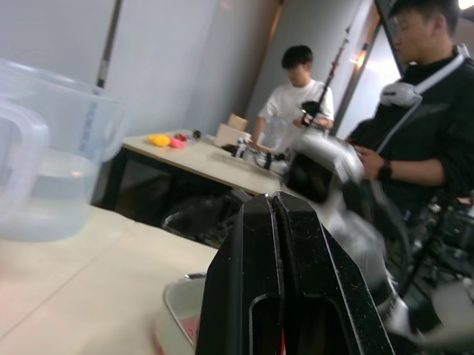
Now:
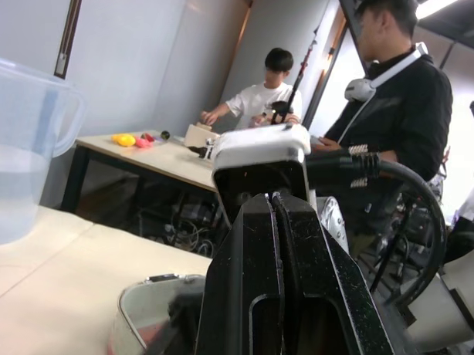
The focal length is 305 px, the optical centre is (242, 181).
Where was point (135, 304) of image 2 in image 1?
[178, 297]
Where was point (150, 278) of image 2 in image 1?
[189, 276]
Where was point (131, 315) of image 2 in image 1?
[174, 307]
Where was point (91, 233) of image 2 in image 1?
[133, 231]
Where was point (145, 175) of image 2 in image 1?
[178, 174]
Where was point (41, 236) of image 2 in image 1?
[91, 233]
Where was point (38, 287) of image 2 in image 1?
[92, 279]
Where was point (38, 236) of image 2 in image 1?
[89, 233]
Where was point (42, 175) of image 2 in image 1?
[92, 178]
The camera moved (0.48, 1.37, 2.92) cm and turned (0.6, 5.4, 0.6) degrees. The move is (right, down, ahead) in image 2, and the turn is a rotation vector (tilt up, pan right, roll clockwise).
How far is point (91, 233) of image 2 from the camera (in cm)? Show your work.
In image 1: (133, 231)
Lens distortion: small
Without the rotation = (133, 231) rotated by (-0.6, -5.4, -0.6) degrees = (100, 238)
Parallax in x = 100 − 91 = 9 px, too small to triangulate
Estimated depth ≈ 58.3 cm
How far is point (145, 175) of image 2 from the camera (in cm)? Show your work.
In image 1: (178, 174)
Lens distortion: small
Without the rotation = (178, 174) rotated by (-0.6, -5.4, -0.6) degrees = (147, 178)
Parallax in y = 178 − 175 = 3 px, too small to triangulate
Estimated depth ≈ 125.1 cm
